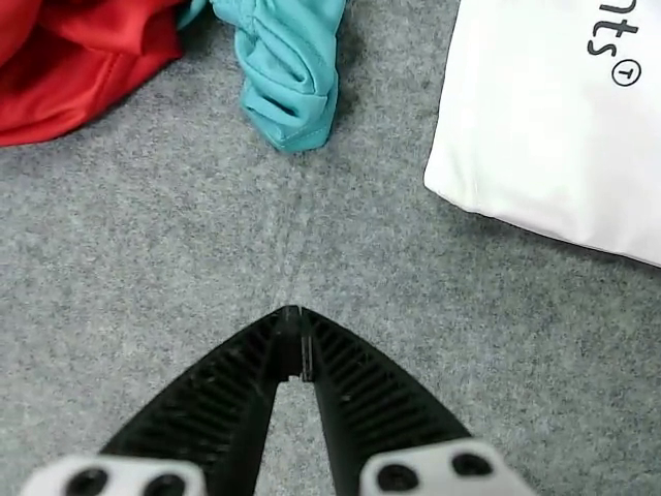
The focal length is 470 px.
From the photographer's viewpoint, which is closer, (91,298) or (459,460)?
(459,460)

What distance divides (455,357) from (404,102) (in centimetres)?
12.3

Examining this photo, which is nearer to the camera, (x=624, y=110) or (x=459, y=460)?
(x=459, y=460)

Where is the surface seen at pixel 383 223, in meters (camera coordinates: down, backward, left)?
(-0.009, -0.226, -0.032)

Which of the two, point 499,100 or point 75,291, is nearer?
point 499,100

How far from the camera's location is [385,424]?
8.7cm

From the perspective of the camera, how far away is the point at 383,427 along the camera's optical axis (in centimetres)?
8.7

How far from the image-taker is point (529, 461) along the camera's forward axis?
0.22 metres

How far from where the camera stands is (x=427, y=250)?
0.22 metres

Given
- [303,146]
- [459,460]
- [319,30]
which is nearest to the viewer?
[459,460]

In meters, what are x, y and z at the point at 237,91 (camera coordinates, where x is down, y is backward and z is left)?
(-0.075, -0.232, 0.040)

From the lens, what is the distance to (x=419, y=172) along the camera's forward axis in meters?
0.22

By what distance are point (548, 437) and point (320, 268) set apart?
5.20 inches

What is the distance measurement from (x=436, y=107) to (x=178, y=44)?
0.422ft

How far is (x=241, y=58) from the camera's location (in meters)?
0.20

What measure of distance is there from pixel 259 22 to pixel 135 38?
58mm

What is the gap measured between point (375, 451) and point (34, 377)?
230mm

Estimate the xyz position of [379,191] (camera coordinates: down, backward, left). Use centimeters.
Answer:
(-2.5, -22.6, -3.0)

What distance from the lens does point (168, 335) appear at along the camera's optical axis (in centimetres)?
23.7

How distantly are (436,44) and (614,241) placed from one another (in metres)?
0.12

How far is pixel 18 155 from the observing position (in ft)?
0.80

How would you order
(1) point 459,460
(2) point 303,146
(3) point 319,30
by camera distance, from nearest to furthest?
1. (1) point 459,460
2. (3) point 319,30
3. (2) point 303,146

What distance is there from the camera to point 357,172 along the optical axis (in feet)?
0.74
